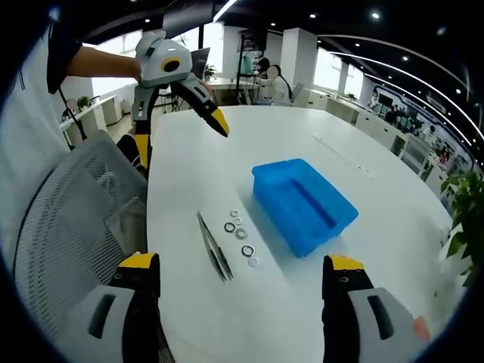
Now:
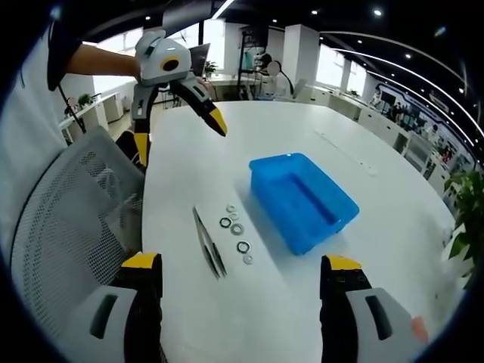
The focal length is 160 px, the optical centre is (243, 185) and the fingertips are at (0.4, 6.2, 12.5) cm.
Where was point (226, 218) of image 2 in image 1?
[230, 223]
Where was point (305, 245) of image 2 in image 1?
[306, 247]
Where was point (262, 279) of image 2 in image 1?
[266, 281]
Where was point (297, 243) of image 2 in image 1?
[299, 246]
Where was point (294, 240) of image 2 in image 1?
[296, 243]
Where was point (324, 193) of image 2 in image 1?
[323, 197]
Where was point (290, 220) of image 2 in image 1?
[293, 224]
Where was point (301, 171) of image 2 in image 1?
[301, 176]
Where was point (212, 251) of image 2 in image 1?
[218, 255]
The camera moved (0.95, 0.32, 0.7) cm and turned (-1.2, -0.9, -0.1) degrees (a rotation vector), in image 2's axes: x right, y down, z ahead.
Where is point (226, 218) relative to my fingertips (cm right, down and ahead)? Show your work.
In image 1: (230, 223)
Lens distortion: small
With the camera's turn undone = (230, 223) rotated by (1.2, 0.9, 0.1) degrees = (233, 219)
Shift in x = 233 - 226 = 7 px, too small to triangulate
Estimated depth ~ 24.0 cm
Right of the camera = (x - centre x) * depth / focal length = (226 - 243) * 24.0 / 160 = -2.5 cm
Down from the camera = (y - centre y) * depth / focal length = (218 - 185) * 24.0 / 160 = 5.0 cm
From the fingertips = (right, down, depth) - fingertips = (-2.5, 5.0, 24.0) - (0.4, 6.2, 12.5) = (-2.9, -1.2, 11.5) cm
Between the fingers? no
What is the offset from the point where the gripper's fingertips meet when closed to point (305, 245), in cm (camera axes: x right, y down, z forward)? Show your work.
In image 1: (306, 247)
Lens distortion: too large to triangulate
Estimated depth ~ 17.5 cm
Right of the camera ~ 7.5 cm
Down from the camera ~ 7.3 cm
From the fingertips = (right, down, depth) - fingertips = (7.5, 7.3, 17.5) - (0.4, 6.2, 12.5) = (7.1, 1.1, 5.0) cm
Between the fingers? no
